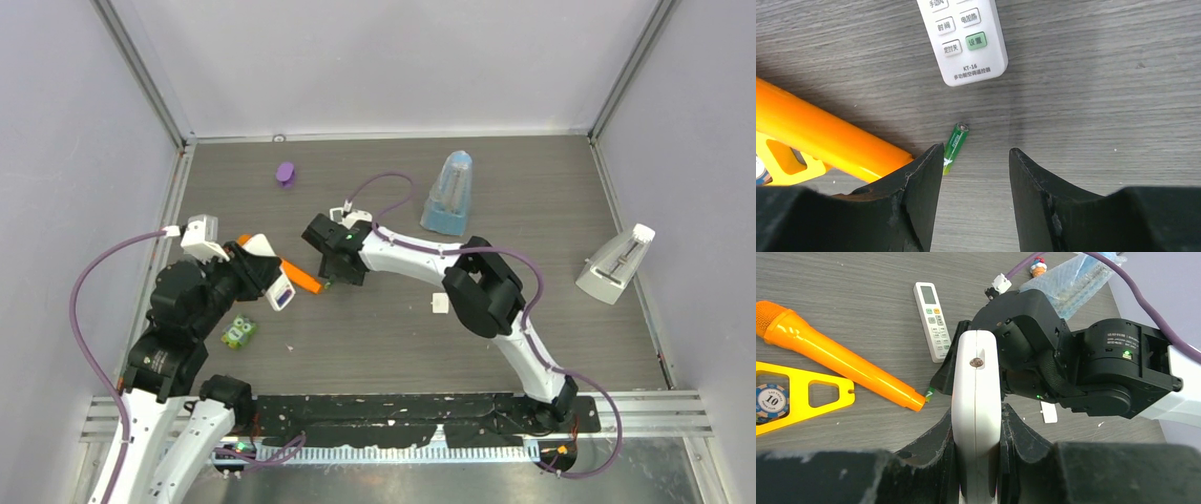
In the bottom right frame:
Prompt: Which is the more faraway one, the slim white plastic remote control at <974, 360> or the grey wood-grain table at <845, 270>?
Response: the grey wood-grain table

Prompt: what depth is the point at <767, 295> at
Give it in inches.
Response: around 13.6in

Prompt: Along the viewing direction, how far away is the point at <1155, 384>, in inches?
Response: around 7.4in

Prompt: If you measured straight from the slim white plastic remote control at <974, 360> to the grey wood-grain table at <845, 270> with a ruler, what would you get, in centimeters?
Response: around 41.7cm

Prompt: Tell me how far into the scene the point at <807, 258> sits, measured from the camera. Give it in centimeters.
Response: around 38.9cm

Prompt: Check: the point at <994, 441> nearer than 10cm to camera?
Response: yep

